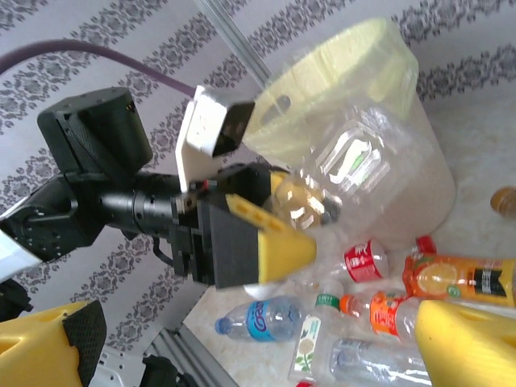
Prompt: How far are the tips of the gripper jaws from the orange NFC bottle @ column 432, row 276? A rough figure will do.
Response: Distance is 15in.

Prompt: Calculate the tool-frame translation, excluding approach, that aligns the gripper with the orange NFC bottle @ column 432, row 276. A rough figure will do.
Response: You'd move 9in right and 7in down.

